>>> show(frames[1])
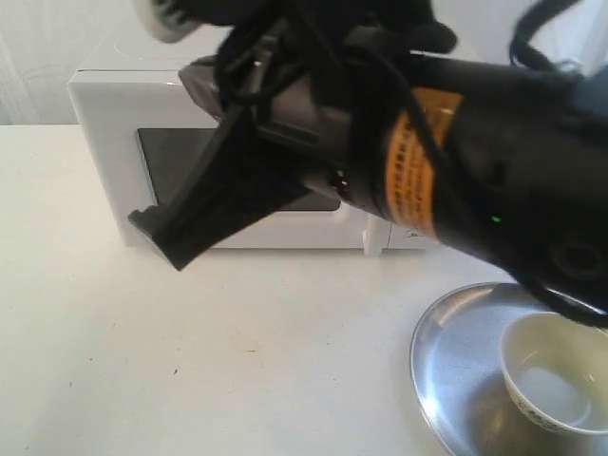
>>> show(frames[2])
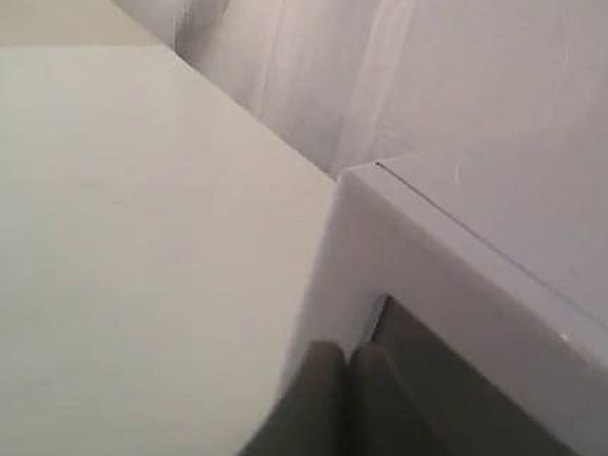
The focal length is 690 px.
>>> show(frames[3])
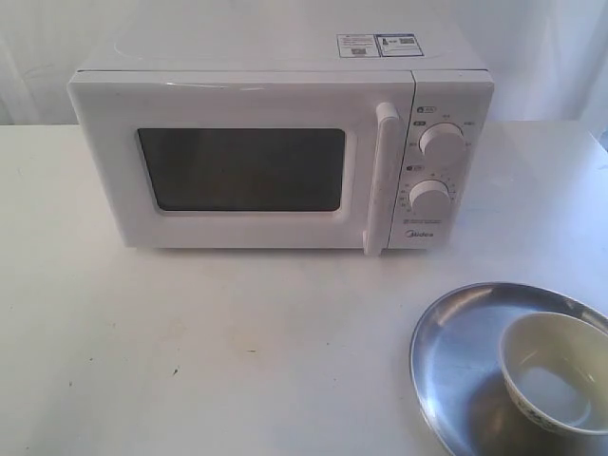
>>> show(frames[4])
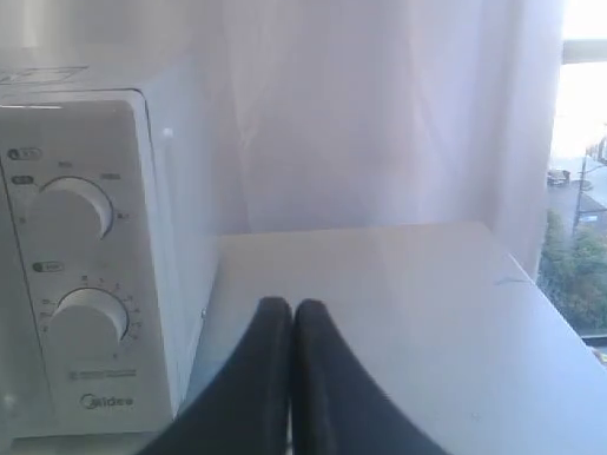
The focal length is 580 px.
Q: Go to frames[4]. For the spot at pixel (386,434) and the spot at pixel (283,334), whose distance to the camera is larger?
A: Depth comparison of the spot at pixel (386,434) and the spot at pixel (283,334): the farther is the spot at pixel (283,334).
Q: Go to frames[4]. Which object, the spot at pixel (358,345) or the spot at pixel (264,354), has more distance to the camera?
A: Of the spot at pixel (358,345) and the spot at pixel (264,354), the one with the larger depth is the spot at pixel (358,345).
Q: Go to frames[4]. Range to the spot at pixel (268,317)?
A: The camera sees the spot at pixel (268,317) at a depth of 4.2 inches.
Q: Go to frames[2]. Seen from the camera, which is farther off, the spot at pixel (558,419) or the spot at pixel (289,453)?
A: Of the spot at pixel (558,419) and the spot at pixel (289,453), the one with the larger depth is the spot at pixel (558,419).
